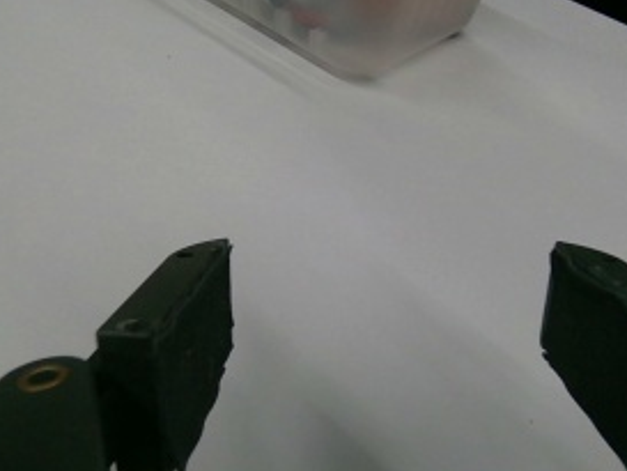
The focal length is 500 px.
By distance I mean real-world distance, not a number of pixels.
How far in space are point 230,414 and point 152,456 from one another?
7.1 centimetres

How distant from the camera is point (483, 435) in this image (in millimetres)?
143

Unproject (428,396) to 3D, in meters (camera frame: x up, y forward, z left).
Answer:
(-0.049, 0.149, -0.035)

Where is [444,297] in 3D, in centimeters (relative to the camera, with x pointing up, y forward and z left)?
(-2.2, 17.5, -4.7)

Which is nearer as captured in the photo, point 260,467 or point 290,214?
point 260,467

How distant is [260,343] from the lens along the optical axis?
0.155 metres

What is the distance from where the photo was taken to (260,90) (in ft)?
0.795

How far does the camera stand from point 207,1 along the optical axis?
0.963ft

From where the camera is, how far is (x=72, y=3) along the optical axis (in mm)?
271

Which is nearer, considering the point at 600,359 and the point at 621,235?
the point at 600,359

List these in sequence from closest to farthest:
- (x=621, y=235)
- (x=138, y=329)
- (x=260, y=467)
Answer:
1. (x=138, y=329)
2. (x=260, y=467)
3. (x=621, y=235)

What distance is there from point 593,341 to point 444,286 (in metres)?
0.097

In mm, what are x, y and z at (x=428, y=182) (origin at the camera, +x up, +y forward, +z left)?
(23, 216, -50)

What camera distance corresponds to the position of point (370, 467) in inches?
5.26

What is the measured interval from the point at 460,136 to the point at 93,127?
0.546 feet

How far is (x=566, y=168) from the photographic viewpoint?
239mm

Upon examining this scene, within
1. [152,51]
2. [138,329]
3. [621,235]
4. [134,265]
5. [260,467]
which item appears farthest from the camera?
[152,51]

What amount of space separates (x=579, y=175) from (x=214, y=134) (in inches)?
6.85

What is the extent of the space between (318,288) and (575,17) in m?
0.334

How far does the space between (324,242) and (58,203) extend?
95 millimetres

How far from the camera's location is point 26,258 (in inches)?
6.44

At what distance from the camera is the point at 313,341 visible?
0.515ft

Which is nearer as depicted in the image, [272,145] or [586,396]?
[586,396]
